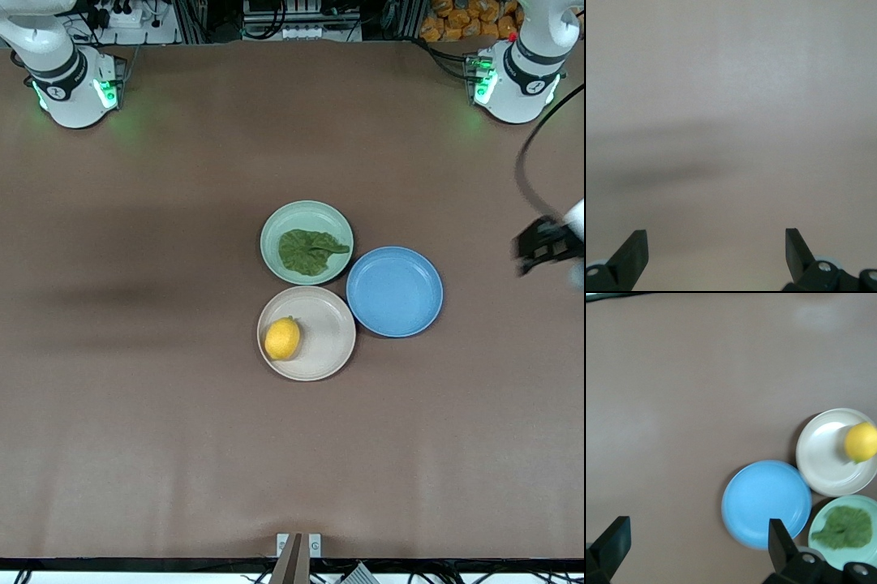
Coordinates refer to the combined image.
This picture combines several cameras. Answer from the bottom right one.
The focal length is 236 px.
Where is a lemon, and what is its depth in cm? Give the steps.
Location: (862, 441)
Edges: (851, 428), (873, 456)
Span in the image = √((873 − 851)² + (456 − 428)²) = 36 px
Actual span ≈ 7.3 cm
Depth = focal length × actual span / span in the image = 236 × 7.3 / 36 = 47.9 cm
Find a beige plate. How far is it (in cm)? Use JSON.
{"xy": [822, 469], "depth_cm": 53.9}
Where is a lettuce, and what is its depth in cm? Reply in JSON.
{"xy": [844, 527], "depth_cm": 54.3}
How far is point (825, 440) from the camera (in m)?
0.54
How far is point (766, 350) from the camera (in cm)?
53.2
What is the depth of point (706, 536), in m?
0.55
